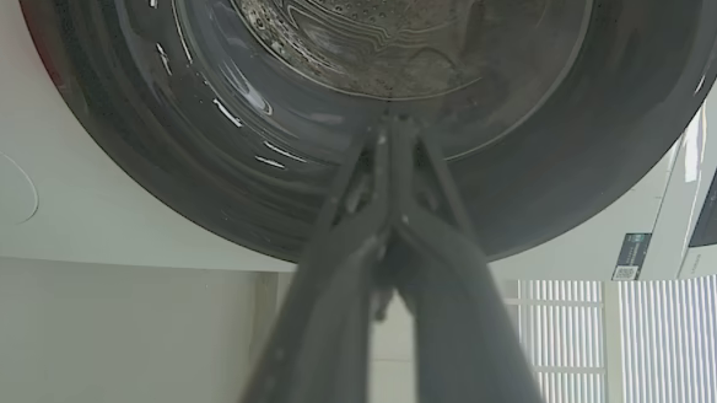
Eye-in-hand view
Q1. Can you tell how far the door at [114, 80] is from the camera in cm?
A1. From where the picture was taken, the door at [114, 80] is about 46.6 centimeters away.

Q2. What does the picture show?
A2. A dark gripper points at the round, dark-rimmed glass door of what looks like a white front-loading washing machine, with pale walls and slatted panels behind.

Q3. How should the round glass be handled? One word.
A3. Gently

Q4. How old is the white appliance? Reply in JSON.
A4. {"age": null, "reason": "can't tell from the photo"}

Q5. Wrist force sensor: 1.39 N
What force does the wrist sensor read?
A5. The wrist sensor reads 1.39 N.

